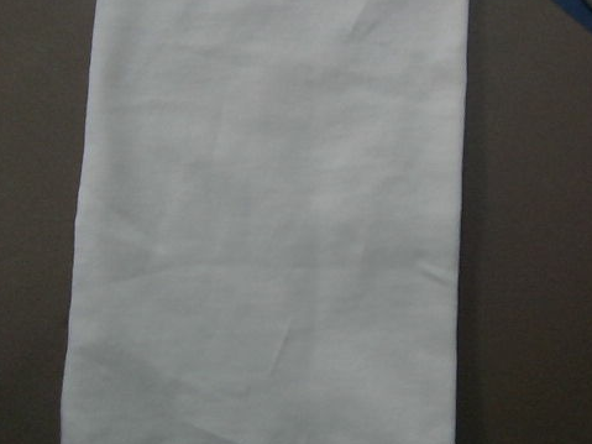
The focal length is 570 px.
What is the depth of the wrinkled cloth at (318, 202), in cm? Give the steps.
Actual span: about 12.3 cm
Edge pixels: (79, 194), (458, 208)
Span in pixels = sqrt((458 - 79)^2 + (208 - 194)^2) = 379 px
Depth = focal length * actual span / span in pixels = 570 * 12.3 / 379 = 18.5 cm
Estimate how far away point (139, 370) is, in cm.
17.9
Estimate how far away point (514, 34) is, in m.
0.191
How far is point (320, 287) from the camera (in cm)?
17.6
